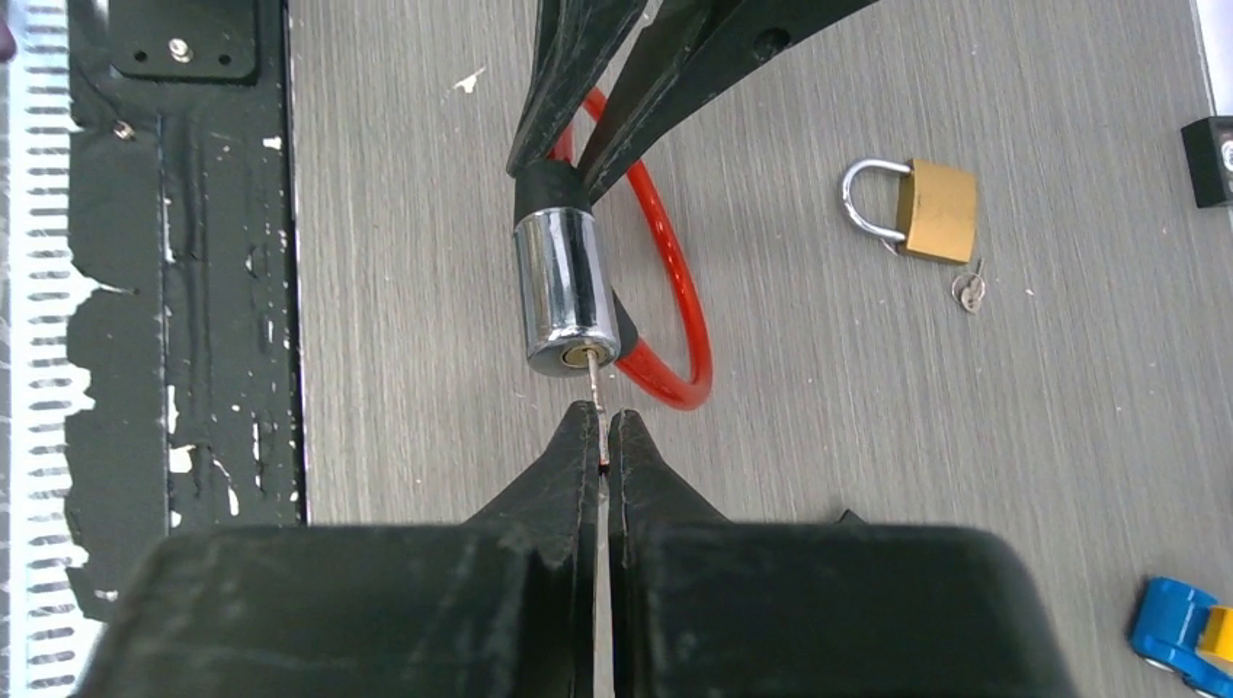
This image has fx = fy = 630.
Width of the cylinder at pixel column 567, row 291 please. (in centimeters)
2.2

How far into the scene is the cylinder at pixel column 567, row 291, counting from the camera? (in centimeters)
15.6

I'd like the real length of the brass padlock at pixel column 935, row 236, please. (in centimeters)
9.6

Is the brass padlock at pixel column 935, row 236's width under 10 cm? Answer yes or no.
yes

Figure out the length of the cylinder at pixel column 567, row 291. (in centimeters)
4.5

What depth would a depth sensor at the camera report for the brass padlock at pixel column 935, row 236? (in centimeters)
42.5

